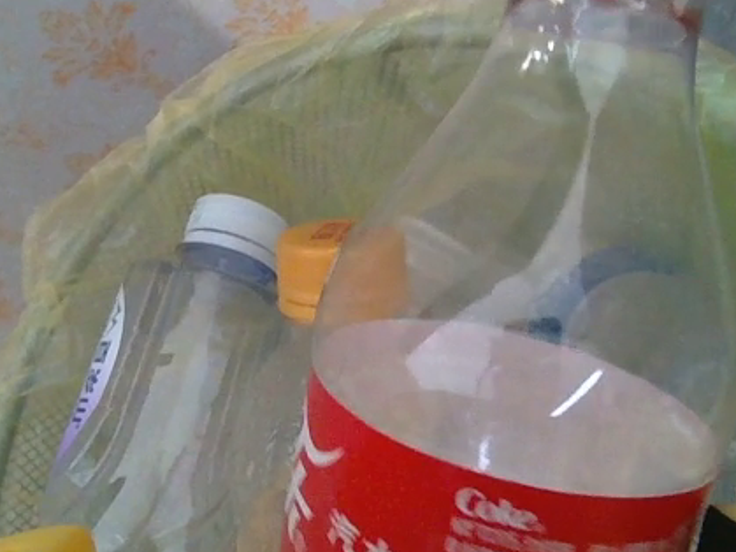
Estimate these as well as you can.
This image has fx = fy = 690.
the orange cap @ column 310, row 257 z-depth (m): 0.15
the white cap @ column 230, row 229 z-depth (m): 0.21
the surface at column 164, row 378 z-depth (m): 0.19
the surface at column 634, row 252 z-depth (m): 0.09
